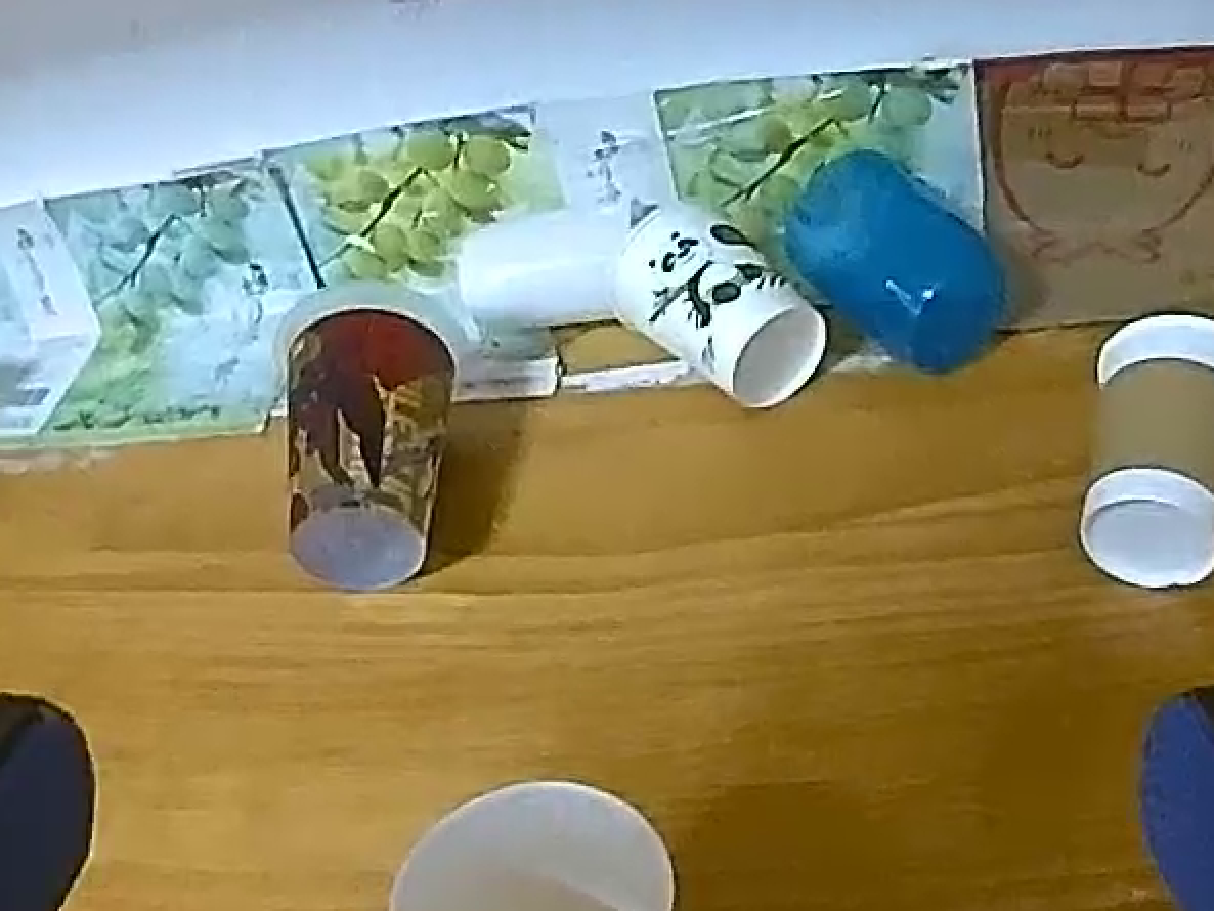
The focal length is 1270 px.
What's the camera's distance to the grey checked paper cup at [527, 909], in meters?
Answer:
about 0.293 m
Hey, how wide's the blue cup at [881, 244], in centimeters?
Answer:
about 6.9 cm
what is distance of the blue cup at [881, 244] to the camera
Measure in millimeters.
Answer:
about 554 mm
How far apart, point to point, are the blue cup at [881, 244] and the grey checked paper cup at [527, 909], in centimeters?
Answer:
about 34.8 cm
